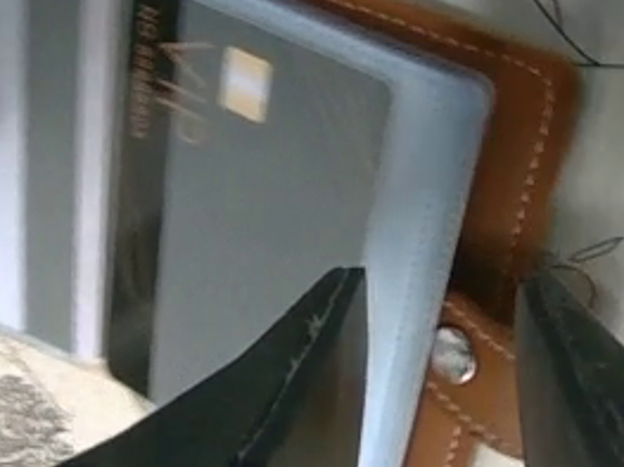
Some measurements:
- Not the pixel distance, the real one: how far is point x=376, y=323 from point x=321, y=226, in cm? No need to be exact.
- Approximately 2 centimeters
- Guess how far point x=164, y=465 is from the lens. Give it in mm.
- Approximately 82 millimeters
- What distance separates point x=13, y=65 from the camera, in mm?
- Approximately 197 millimeters
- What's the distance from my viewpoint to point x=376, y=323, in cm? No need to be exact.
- Approximately 17 centimeters
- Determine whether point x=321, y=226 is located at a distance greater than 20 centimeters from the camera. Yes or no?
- No
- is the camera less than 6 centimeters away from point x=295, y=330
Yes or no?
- No
